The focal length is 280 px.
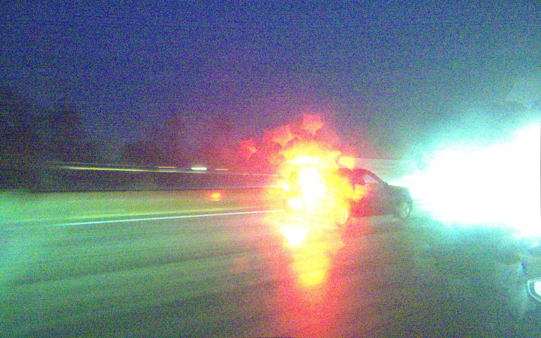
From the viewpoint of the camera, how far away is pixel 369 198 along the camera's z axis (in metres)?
8.40

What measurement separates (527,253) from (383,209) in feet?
18.9

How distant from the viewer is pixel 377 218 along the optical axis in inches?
349

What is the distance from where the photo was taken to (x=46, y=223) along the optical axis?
24.3 ft

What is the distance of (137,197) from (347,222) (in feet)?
23.4

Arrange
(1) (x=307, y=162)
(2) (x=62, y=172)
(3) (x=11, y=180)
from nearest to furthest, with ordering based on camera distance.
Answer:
(3) (x=11, y=180)
(1) (x=307, y=162)
(2) (x=62, y=172)

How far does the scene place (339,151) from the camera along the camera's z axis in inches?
1204

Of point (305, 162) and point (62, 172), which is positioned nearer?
point (305, 162)

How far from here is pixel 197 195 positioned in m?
10.8

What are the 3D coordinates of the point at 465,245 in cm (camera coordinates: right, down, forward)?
(395, 146, 568)

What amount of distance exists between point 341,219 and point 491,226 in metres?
4.19

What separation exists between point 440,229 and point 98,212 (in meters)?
10.2

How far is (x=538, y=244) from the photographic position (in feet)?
19.5

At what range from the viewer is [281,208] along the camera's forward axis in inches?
273

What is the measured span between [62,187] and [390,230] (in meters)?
9.98

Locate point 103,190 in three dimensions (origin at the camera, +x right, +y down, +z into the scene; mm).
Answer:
(-5647, 634, 9271)

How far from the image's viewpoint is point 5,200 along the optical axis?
7997mm

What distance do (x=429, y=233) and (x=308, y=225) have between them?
2974mm

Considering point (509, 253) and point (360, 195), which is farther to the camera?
point (360, 195)

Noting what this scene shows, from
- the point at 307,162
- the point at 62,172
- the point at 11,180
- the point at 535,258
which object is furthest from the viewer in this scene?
the point at 62,172

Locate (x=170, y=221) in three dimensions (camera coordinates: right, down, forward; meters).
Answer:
(-2.81, 1.34, 7.68)

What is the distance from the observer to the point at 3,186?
8.06m

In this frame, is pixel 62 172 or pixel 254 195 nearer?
pixel 254 195
